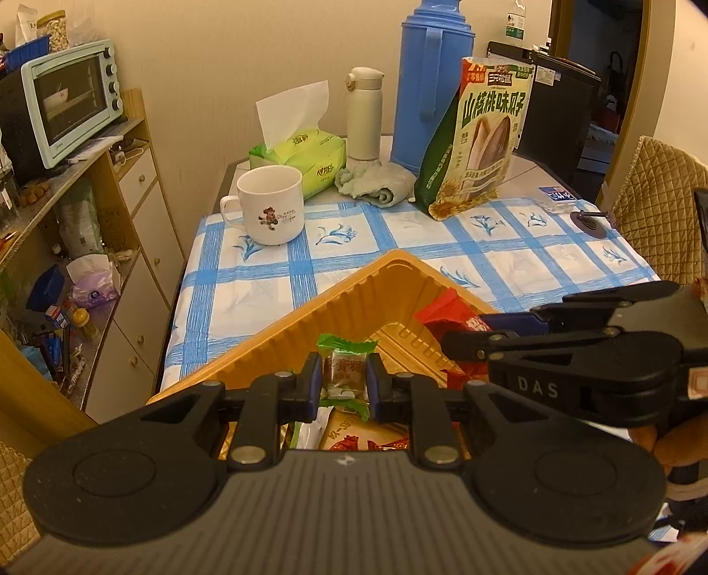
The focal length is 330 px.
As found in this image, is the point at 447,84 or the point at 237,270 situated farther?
the point at 447,84

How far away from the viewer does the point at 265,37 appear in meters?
0.816

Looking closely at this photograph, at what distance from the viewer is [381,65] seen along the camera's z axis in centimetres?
93.3

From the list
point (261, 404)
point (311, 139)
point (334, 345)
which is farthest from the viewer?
point (311, 139)

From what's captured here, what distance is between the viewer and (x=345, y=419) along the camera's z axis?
0.258m

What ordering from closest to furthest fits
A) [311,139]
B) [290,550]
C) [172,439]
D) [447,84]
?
[290,550], [172,439], [447,84], [311,139]

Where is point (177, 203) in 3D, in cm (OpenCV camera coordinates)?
(-66.9, -30.3, 116.9)

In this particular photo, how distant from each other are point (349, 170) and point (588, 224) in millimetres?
472

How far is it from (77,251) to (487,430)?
3.625 feet

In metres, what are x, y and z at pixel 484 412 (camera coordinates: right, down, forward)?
(0.036, 0.034, 0.074)

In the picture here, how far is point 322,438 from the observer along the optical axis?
0.242m

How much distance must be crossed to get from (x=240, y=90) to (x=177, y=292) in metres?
0.815

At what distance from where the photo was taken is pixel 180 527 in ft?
0.121

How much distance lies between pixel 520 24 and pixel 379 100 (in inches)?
30.32

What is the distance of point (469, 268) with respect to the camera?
40.5cm

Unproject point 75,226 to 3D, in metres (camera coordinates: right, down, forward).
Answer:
(-0.802, -0.158, 0.730)

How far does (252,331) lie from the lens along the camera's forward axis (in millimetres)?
327

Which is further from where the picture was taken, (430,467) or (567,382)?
(567,382)

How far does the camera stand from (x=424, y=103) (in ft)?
1.518

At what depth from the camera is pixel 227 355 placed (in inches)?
9.01

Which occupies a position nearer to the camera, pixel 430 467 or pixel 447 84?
pixel 430 467

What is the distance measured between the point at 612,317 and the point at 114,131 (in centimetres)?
117.8

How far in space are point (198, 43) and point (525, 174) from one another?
3.389 feet
